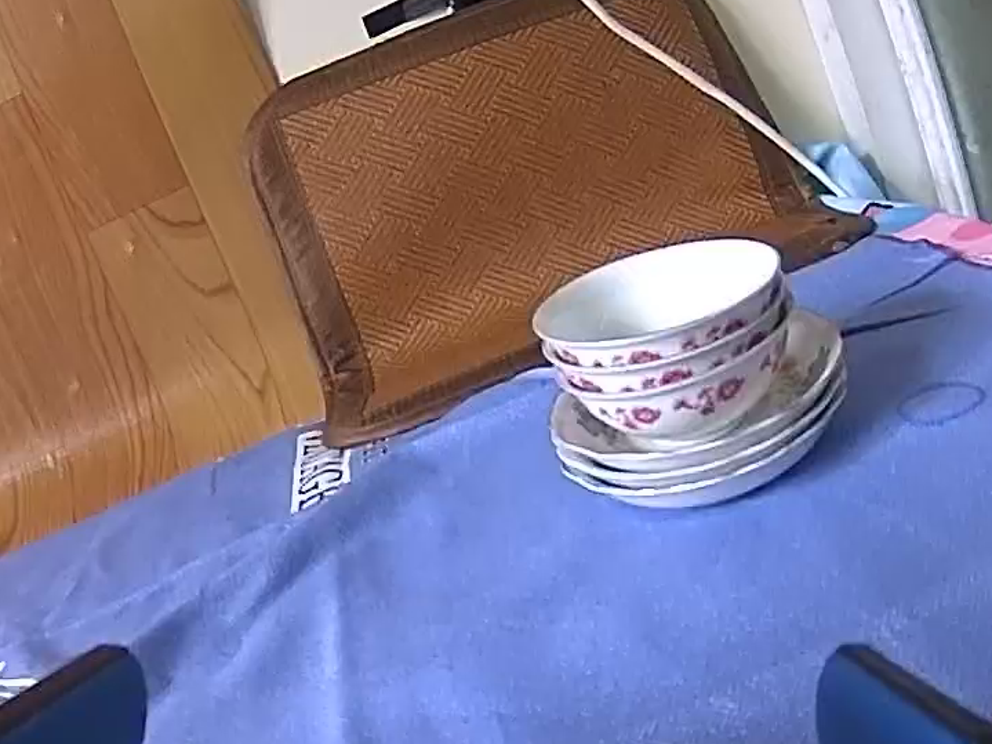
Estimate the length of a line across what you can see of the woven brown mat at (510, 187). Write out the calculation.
True size ≈ 33.3 cm
Edge pixels: (288, 279), (713, 103)
Size in the image = √((713 - 288)² + (279 - 103)²) = 460 px
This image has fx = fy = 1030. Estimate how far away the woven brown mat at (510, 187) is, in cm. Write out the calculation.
Depth = focal length · true size / size in the image = 1030 · 33.3 / 460 = 74.6 cm
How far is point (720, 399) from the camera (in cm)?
33.7
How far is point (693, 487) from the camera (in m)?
0.342
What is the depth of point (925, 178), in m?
0.752
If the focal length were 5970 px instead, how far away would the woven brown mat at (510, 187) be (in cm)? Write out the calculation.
Depth = focal length · true size / size in the image = 5970 · 33.3 / 460 = 432.2 cm
